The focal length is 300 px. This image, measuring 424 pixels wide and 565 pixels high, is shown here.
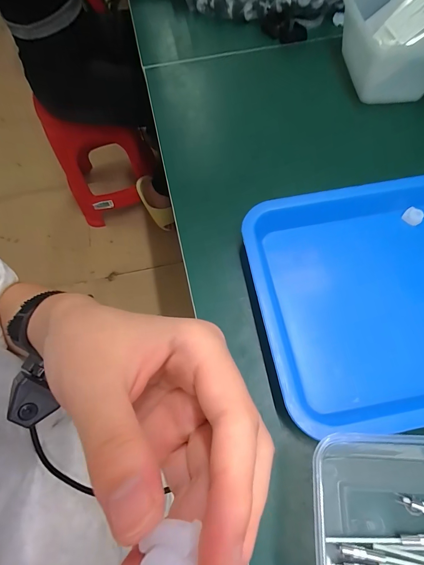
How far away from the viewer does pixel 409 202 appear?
310 millimetres

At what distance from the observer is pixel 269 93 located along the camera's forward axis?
0.491 metres

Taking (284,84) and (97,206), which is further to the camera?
(97,206)

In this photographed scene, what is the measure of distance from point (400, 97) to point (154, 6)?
0.451 meters

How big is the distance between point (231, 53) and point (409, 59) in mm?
259

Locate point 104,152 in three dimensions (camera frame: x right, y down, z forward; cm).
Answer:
(-46.6, -56.8, 140.1)

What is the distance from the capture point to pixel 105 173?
1427 millimetres

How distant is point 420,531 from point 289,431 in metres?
0.106

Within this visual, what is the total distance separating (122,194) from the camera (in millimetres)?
1178

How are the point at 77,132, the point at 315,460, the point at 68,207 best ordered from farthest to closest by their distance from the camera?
1. the point at 68,207
2. the point at 77,132
3. the point at 315,460

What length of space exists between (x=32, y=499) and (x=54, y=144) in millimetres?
1048

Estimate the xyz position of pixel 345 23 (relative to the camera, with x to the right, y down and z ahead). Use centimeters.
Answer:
(20.6, -39.0, 46.3)

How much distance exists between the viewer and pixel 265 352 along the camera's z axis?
0.832 ft

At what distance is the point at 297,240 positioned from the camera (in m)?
0.325

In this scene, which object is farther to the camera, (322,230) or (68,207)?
(68,207)

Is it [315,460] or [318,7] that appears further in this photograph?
[318,7]

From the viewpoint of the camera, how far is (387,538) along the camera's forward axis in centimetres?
18.8

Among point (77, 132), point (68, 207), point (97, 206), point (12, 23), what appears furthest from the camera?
point (68, 207)

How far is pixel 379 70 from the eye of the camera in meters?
0.371

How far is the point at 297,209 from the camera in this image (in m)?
0.305

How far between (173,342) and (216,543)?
6.7cm

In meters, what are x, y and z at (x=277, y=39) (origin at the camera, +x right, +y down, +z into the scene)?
(0.109, -0.388, 0.499)

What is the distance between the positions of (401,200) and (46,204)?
145.1 centimetres
